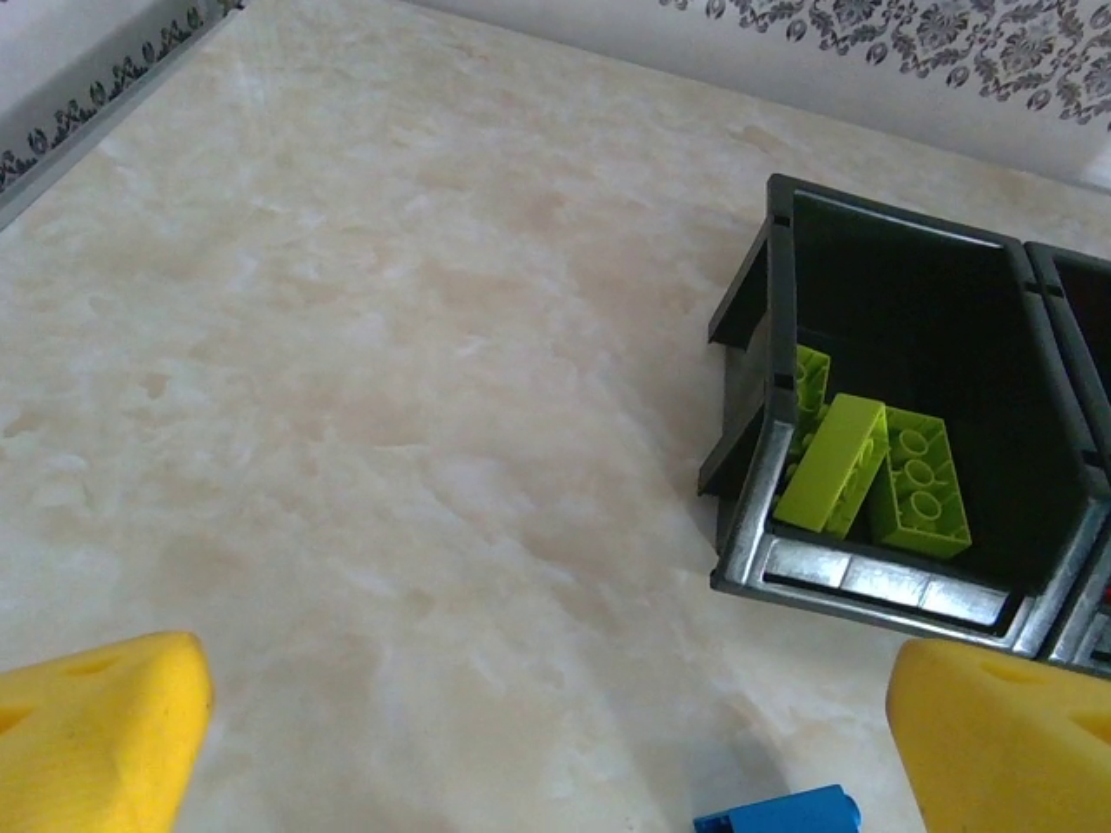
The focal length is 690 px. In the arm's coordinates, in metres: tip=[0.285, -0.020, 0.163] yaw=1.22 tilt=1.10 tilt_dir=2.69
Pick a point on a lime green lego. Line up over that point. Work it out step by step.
Lime green lego: at (827, 486)
Where the gripper would land: (453, 813)
Offset right in the picture ≈ 0.131 m
Offset up in the picture ≈ 0.109 m
Picture right, in the arm's axes = (cos(yaw), sin(yaw)) = (cos(1.22), sin(1.22)) = (0.344, 0.939)
Picture up, in the arm's axes = (-sin(yaw), cos(yaw)) = (-0.939, 0.344)
Move = offset right × picture right + offset up × picture up = 0.131 × (0.344, 0.939) + 0.109 × (-0.939, 0.344) = (-0.057, 0.161) m
Target = tip + move = (0.285, -0.020) + (-0.057, 0.161) = (0.228, 0.141) m
Distance to move = √((-0.057)² + 0.161²) = 0.171 m
Already lined up (within 0.02 m)? 0.171 ≥ 0.02, so no
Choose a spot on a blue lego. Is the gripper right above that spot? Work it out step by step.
Blue lego: at (816, 802)
Where the gripper would land: (453, 813)
Offset right in the picture ≈ 0.106 m
Offset up in the picture ≈ 0.001 m
Picture right, in the arm's axes = (cos(yaw), sin(yaw)) = (cos(1.22), sin(1.22)) = (0.344, 0.939)
Picture up, in the arm's axes = (-sin(yaw), cos(yaw)) = (-0.939, 0.344)
Move = offset right × picture right + offset up × picture up = 0.106 × (0.344, 0.939) + 0.001 × (-0.939, 0.344) = (0.036, 0.100) m
Target = tip + move = (0.285, -0.020) + (0.036, 0.100) = (0.321, 0.080) m
Distance to move = √(0.036² + 0.100²) = 0.106 m
Lined up (within 0.02 m)? 0.106 ≥ 0.02, so no
